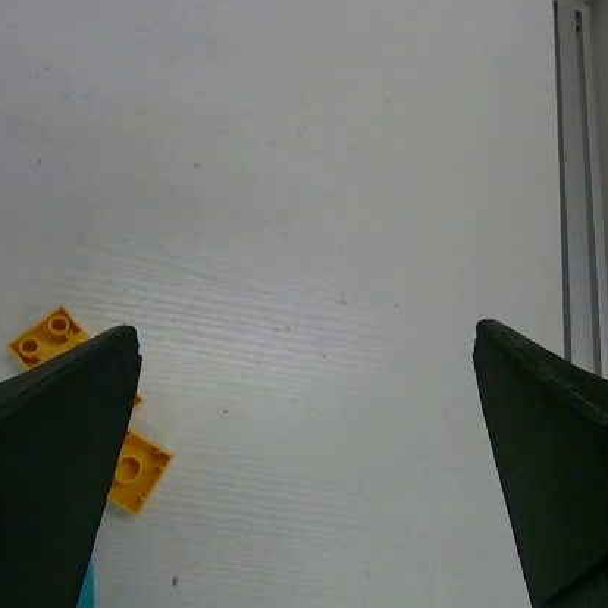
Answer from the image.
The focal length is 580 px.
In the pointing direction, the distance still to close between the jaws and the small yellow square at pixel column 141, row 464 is 0.021 metres.
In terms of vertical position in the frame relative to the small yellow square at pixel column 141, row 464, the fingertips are further up.
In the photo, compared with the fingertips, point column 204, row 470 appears lower.
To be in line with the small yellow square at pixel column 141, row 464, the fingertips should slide 0.083 metres left.
